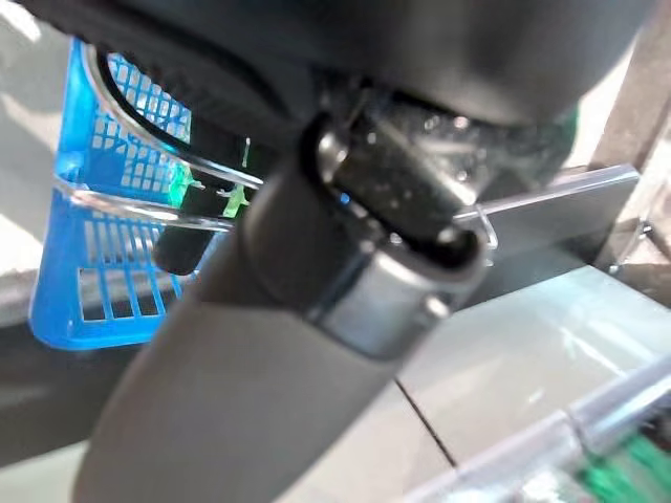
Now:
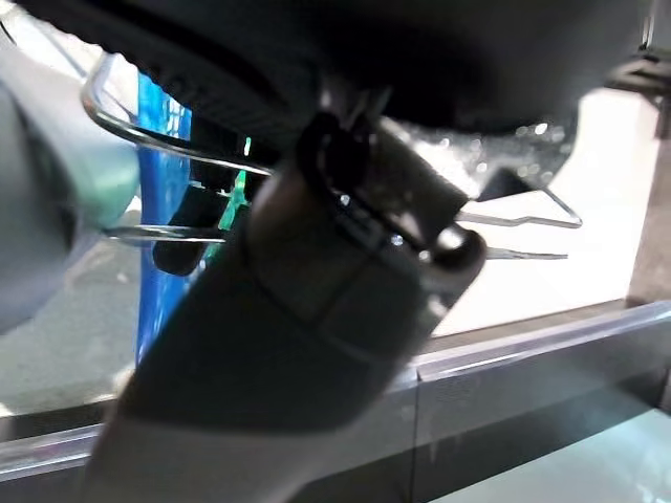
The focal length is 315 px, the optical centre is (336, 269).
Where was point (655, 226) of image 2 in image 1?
[633, 86]
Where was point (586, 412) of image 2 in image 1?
[528, 266]
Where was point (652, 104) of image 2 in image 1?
out of view
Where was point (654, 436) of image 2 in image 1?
[584, 286]
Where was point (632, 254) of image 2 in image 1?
[604, 117]
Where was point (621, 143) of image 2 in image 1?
out of view
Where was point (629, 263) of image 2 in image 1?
[599, 127]
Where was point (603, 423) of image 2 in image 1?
[541, 276]
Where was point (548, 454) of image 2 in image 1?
[490, 300]
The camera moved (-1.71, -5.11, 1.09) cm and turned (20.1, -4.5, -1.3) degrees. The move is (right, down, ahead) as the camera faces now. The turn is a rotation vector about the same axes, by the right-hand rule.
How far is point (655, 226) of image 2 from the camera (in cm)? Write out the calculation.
Same point in image 1: (633, 86)
Lens distortion: too large to triangulate
Depth by eye ≈ 88.1 cm
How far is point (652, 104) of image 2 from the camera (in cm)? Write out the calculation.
Same point in image 1: out of view, so can't triangulate
Depth by eye ≈ 80.7 cm
